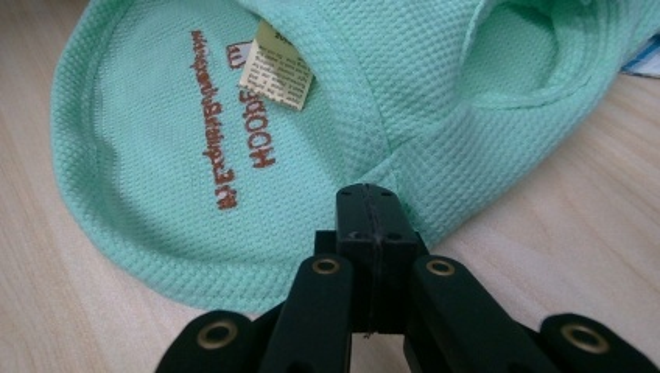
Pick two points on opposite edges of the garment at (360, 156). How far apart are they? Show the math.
Actual size ≈ 17.1 cm
Endpoints: (53, 156), (545, 156)
Size in pixels = 545 - 53 = 492 px
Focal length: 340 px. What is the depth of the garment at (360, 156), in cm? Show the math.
Distance from the camera = focal length · actual size / size in pixels = 340 · 17.1 / 492 = 11.8 cm
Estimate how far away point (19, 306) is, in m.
0.123
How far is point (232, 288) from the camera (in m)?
0.094
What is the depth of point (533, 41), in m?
0.118
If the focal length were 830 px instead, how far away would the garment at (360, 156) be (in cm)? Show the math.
Distance from the camera = focal length · actual size / size in pixels = 830 · 17.1 / 492 = 28.8 cm
